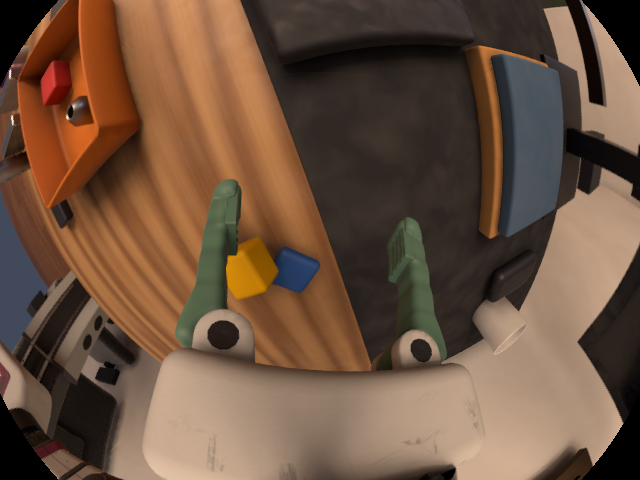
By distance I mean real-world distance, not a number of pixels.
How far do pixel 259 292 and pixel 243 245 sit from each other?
42mm

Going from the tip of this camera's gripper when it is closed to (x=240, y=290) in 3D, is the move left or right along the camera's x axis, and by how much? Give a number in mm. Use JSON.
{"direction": "left", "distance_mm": 69}

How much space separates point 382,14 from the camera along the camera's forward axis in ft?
0.284

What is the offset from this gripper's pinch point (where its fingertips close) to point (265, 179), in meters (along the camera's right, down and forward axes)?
(-0.047, -0.036, 0.039)

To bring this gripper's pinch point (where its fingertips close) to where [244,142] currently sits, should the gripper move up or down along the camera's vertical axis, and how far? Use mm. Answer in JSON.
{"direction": "up", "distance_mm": 65}

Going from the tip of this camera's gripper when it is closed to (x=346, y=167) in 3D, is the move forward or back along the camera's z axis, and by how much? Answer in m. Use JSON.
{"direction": "forward", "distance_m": 0.039}

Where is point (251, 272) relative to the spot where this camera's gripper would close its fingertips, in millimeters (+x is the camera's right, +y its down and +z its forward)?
(-55, 41, 29)

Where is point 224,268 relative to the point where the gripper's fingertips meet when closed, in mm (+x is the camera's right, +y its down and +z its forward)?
(-37, 26, -60)

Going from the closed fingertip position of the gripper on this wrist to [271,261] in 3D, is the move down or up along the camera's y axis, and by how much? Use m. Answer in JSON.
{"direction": "down", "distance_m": 0.035}

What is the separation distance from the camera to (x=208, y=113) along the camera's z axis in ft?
0.451

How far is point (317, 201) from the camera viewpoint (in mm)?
187

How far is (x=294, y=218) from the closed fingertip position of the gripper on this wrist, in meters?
0.066

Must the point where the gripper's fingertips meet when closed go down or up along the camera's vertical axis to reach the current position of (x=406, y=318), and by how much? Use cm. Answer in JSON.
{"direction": "down", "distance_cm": 5.0}

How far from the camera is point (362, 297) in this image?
10.11 inches

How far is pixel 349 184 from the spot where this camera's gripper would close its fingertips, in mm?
63

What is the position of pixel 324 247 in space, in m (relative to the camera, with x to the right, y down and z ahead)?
(0.005, 0.008, 0.216)

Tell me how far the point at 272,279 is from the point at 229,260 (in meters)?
0.042

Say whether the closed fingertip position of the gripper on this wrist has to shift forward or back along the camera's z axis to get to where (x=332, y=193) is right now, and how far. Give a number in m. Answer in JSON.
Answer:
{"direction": "forward", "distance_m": 0.050}

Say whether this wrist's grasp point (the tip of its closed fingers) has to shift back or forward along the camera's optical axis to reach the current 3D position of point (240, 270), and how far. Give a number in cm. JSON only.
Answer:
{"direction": "forward", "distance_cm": 3.0}

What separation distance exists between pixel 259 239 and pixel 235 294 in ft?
0.178
